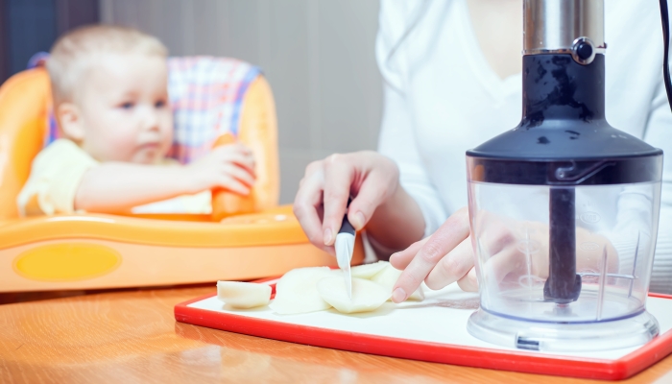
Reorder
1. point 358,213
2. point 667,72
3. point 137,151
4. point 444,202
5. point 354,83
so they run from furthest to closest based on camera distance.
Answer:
point 354,83 → point 137,151 → point 444,202 → point 358,213 → point 667,72

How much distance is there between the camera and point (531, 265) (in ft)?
1.47

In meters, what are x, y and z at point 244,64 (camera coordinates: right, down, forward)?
(-0.17, -0.23, 1.29)

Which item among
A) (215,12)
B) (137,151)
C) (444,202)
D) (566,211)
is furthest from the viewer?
(215,12)

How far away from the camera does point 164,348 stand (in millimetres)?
472

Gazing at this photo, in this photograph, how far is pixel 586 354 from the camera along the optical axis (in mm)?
395

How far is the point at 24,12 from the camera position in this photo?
8.47 feet

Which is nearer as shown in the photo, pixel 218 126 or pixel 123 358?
pixel 123 358

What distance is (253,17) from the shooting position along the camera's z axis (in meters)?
1.92

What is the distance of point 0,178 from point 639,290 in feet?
3.21

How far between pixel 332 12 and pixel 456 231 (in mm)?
1123

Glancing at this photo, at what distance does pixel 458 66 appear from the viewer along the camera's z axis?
2.89 feet

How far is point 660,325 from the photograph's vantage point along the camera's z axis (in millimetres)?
458

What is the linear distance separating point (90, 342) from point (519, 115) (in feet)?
1.76

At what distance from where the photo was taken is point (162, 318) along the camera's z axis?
56cm

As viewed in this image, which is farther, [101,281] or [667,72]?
[101,281]

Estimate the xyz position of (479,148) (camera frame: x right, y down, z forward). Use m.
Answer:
(0.09, -0.03, 0.42)

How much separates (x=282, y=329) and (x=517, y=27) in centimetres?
53

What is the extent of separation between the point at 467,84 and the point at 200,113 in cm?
58

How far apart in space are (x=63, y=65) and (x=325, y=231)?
0.83 m

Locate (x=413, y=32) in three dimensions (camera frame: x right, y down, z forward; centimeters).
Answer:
(10, -21, 94)

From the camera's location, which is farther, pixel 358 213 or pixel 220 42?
pixel 220 42

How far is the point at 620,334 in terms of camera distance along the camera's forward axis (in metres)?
0.41
